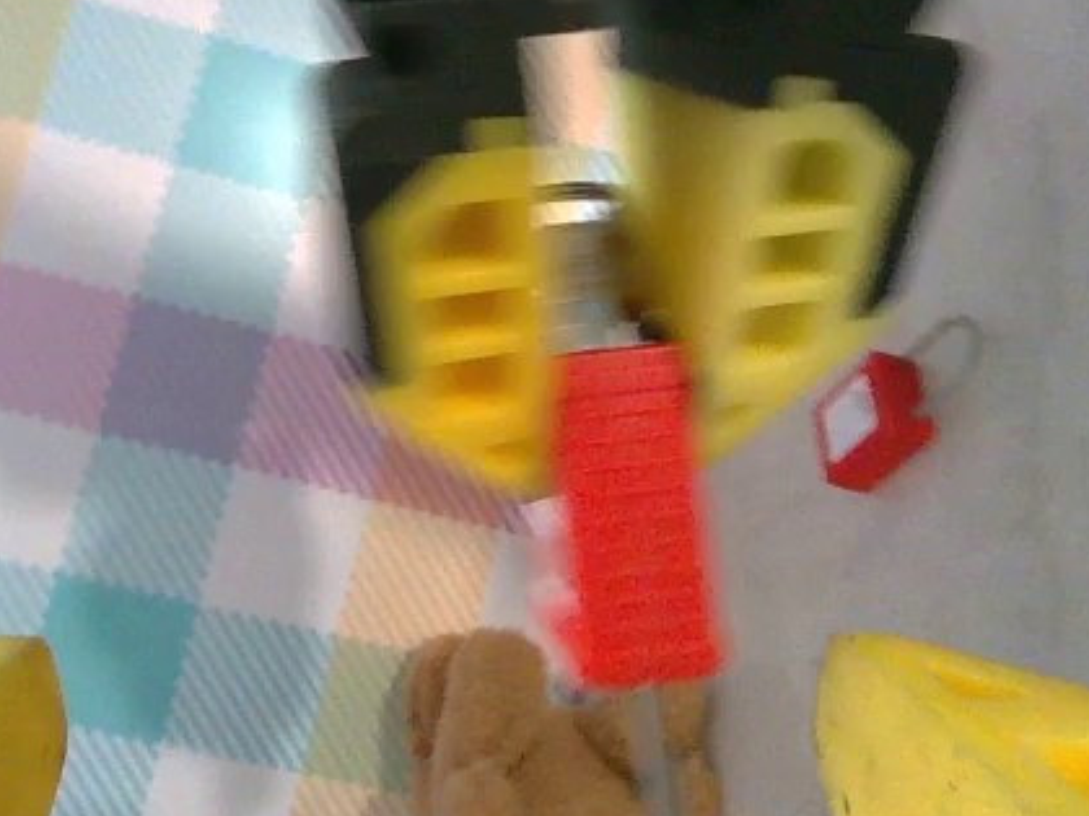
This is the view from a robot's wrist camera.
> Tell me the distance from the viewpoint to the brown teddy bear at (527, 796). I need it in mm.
450mm
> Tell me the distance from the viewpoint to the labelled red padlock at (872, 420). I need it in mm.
392mm
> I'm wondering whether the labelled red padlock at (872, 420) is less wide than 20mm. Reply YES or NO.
NO
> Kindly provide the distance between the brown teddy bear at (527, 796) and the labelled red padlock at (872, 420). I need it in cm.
22.3cm
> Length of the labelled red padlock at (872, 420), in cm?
8.0cm
